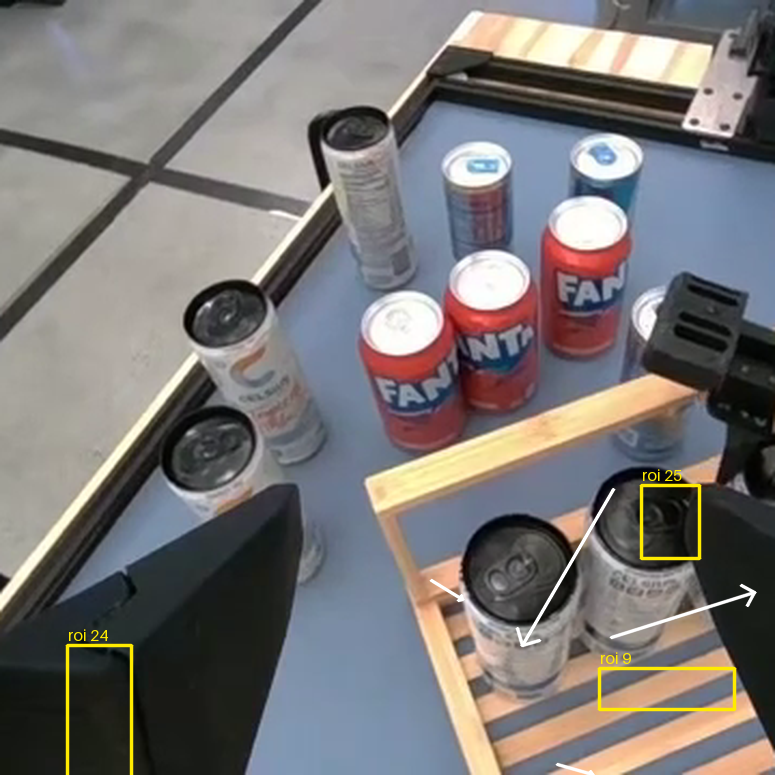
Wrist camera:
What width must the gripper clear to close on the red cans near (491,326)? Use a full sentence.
Measured across, the red cans near (491,326) comes to 57mm.
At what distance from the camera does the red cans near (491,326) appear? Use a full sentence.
Seen from the camera, the red cans near (491,326) lies at a depth of 461mm.
